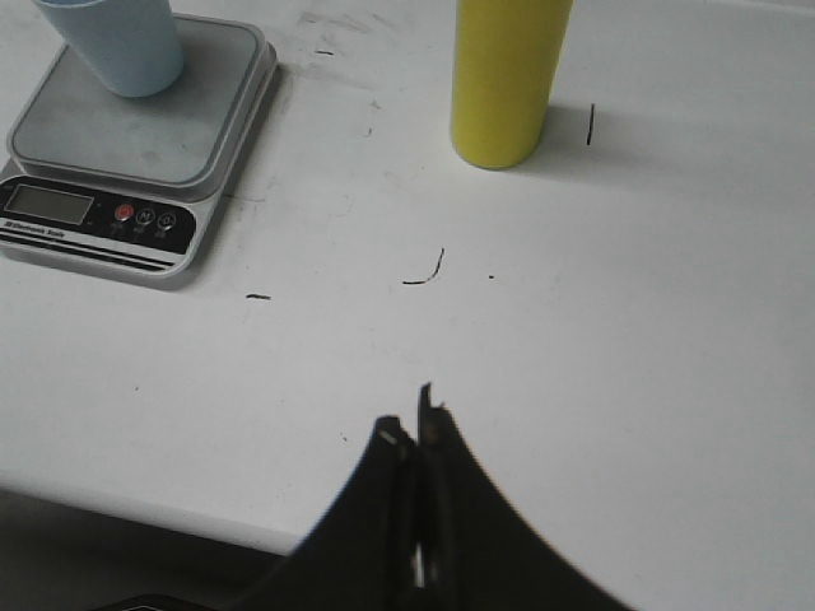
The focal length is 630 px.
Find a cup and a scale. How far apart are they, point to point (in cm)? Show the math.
Cup: pixel (511, 38), depth ≈ 30.8 cm
Scale: pixel (115, 181), depth ≈ 40.5 cm
Difference across the image ≈ 24.3 cm
Depth difference = 40.5 − 30.8 = 9.7 cm
Straight-line distance = √(difference across the image² + depth difference²) = √(24.3² + 9.7²) = 26.2 cm
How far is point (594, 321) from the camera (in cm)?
38.4
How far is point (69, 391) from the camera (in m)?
0.37
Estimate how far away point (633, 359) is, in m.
0.37
